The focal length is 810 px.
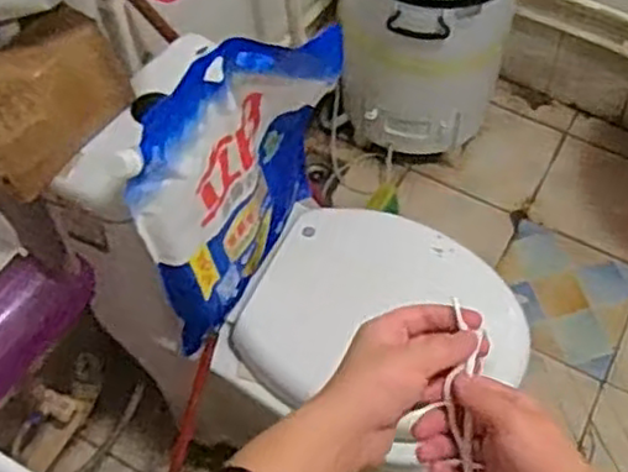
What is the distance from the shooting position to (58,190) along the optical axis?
3.446ft

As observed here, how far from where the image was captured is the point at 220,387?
1.22m

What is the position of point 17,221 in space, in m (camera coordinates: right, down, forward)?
(-0.379, -0.022, 1.094)

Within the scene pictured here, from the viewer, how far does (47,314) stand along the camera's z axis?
40.99 inches

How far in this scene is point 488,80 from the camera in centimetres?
174.5

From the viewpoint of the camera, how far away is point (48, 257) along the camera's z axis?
1106 mm

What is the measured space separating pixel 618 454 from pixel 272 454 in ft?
4.08

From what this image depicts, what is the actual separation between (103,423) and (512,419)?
3.383 ft

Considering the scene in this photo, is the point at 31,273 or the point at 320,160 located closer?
the point at 31,273

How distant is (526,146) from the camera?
191.0cm

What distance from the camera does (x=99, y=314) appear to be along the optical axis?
1.36 m

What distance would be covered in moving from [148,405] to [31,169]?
567 millimetres

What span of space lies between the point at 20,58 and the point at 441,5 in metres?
0.77

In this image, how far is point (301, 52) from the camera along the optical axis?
1006 mm

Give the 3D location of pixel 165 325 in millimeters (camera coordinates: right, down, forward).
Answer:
(-248, 148, 1424)

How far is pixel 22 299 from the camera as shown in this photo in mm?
1058

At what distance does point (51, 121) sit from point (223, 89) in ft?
0.66

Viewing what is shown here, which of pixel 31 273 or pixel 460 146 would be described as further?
pixel 460 146

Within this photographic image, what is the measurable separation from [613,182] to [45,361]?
1.28m

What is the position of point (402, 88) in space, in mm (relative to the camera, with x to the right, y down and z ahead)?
(188, -313, 1689)
